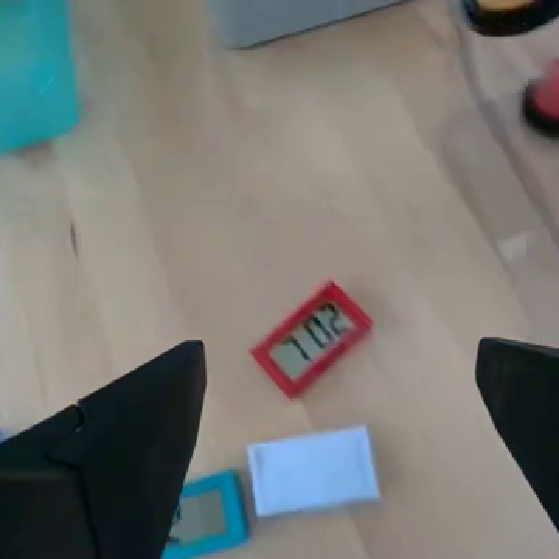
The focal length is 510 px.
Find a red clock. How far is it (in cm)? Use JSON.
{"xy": [328, 323], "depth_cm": 28.2}
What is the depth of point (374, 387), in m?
0.278
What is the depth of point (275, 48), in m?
0.373
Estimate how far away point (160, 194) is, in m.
0.341
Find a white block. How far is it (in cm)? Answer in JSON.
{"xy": [314, 468], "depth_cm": 25.2}
